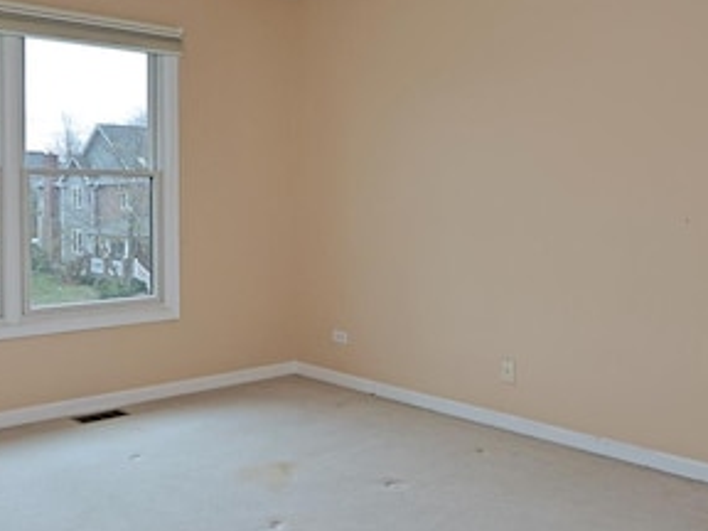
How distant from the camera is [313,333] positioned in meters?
5.37

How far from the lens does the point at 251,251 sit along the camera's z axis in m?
5.19

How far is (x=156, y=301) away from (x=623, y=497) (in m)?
2.79

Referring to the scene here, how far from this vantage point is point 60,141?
429 centimetres

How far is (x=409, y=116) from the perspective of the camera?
15.3 ft

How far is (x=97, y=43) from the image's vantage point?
4215 mm

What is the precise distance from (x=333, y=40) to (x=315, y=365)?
7.07ft

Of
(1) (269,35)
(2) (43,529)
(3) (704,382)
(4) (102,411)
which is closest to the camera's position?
(2) (43,529)

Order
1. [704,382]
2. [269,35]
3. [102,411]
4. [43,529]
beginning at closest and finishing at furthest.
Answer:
[43,529]
[704,382]
[102,411]
[269,35]

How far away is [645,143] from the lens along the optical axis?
12.2 ft

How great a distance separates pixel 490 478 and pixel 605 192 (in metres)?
1.42

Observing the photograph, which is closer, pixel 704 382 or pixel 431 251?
pixel 704 382

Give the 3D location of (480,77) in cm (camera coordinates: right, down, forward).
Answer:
(67, -102, 429)

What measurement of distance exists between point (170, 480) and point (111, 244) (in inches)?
68.5

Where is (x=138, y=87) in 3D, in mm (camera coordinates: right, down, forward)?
(-1327, -1099, 4651)

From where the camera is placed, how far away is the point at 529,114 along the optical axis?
411 cm

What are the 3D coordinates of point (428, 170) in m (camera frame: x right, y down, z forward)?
(0.41, -0.55, 4.58)

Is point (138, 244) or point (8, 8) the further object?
point (138, 244)

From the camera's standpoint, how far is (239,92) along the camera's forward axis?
5020 millimetres

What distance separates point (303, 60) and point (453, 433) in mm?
2629

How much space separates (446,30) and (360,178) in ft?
3.48

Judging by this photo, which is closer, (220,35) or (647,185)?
(647,185)

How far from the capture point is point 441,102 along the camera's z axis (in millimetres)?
4492
